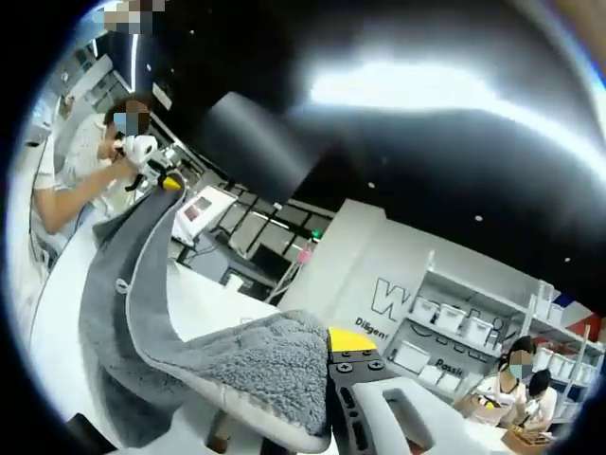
What's nearer the camera in this picture, the point at (277, 246) or the point at (418, 328)?
point at (418, 328)
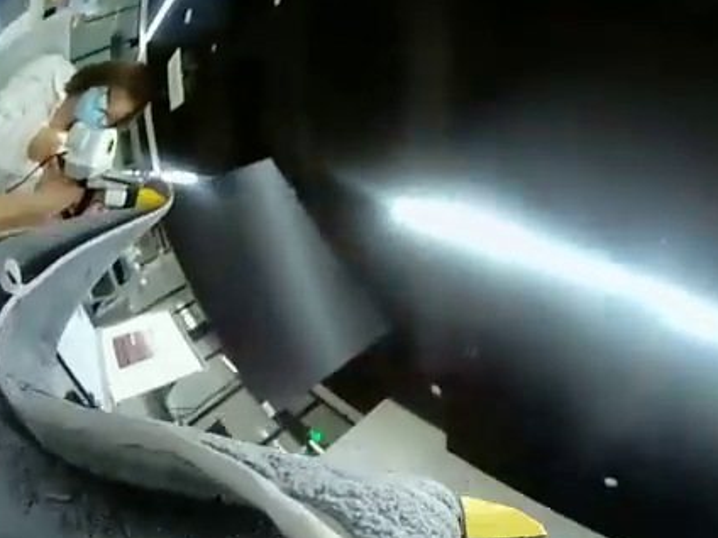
What's nearer the camera in this picture, the point at (657, 200) or the point at (451, 445)?
point at (657, 200)
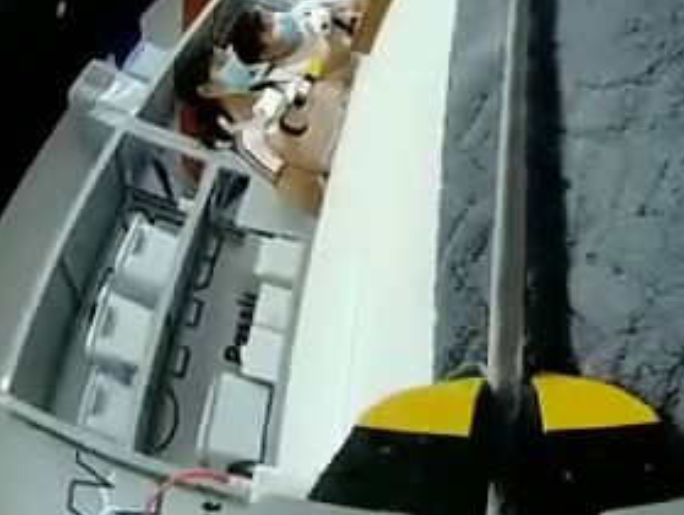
What's nearer the camera in this picture, the point at (258, 307) or the point at (77, 180)?
point at (258, 307)
